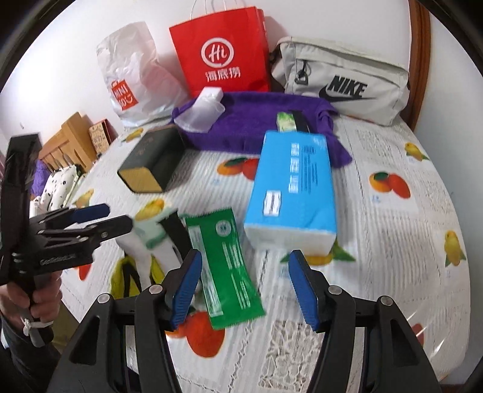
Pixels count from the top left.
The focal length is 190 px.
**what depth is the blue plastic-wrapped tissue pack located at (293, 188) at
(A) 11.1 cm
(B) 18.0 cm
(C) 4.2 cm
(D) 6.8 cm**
B

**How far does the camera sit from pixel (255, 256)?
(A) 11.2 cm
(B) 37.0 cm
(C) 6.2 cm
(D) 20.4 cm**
D

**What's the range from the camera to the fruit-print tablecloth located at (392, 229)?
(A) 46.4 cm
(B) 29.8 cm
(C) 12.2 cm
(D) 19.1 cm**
D

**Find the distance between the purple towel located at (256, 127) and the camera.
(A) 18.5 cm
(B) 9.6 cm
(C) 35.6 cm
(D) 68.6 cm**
C

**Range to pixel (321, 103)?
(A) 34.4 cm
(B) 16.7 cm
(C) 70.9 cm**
A

